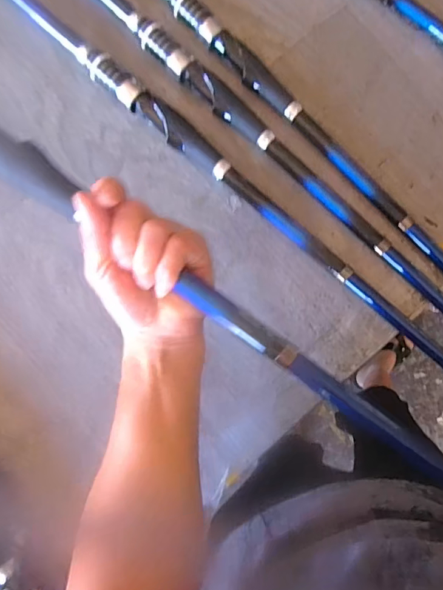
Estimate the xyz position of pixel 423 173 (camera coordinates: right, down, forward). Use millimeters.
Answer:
(230, -137, 457)

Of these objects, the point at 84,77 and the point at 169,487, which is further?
the point at 84,77

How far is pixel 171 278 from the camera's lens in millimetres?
312

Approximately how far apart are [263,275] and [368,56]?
271 mm

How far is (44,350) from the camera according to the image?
0.49m

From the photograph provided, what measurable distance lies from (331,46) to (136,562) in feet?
1.68

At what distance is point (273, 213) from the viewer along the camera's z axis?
459 mm

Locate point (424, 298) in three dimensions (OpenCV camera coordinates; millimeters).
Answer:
(226, 3, 446)

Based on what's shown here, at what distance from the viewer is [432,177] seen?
0.46 m

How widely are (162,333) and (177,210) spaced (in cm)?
19.1

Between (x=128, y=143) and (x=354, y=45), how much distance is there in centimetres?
26.9

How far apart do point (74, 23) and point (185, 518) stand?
482 millimetres

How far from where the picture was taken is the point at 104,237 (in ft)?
1.01

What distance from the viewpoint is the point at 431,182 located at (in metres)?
0.46

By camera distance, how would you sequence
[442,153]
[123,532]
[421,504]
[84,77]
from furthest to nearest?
1. [84,77]
2. [442,153]
3. [421,504]
4. [123,532]

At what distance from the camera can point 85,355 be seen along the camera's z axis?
0.49m

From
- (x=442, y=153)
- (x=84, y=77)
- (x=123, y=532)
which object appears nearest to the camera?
(x=123, y=532)

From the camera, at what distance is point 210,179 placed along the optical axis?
1.570ft

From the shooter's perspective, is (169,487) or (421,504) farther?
(421,504)

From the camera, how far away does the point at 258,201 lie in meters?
0.46

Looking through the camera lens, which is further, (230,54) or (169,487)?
(230,54)

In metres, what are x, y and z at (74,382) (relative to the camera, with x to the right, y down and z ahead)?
(-0.139, 0.089, 0.484)

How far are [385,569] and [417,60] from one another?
0.49m
